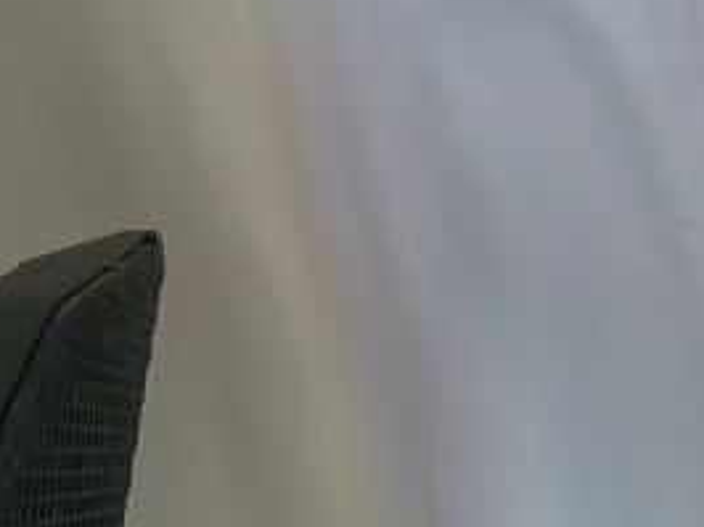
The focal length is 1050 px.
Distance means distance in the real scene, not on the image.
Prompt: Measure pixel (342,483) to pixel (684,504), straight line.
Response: about 7.3 centimeters

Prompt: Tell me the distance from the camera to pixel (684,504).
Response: about 19.3 centimeters

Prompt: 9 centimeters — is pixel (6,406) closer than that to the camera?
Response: yes

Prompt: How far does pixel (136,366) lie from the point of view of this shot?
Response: about 9.8 centimeters

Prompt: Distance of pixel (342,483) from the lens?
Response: about 15.6 centimeters

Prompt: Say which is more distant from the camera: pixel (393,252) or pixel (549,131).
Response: pixel (549,131)

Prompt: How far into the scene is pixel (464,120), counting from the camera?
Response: about 18.7 centimeters

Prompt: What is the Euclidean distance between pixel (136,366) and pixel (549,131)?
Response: about 12.2 centimeters

